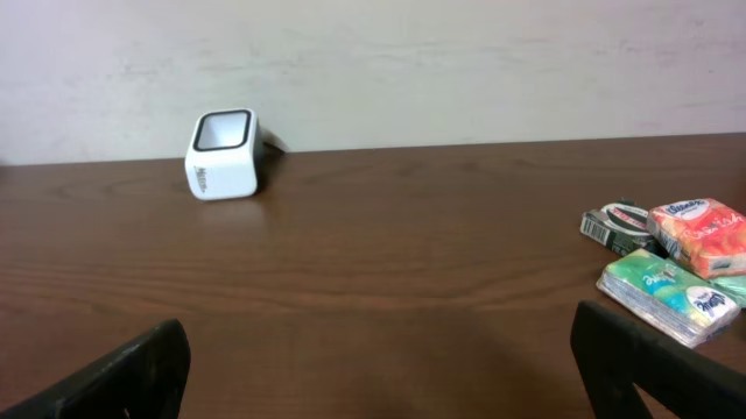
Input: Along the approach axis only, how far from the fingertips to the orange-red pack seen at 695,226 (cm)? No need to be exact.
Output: 20 cm
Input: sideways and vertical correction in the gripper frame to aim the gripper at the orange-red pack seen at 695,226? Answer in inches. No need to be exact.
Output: 10 in to the right, 3 in down
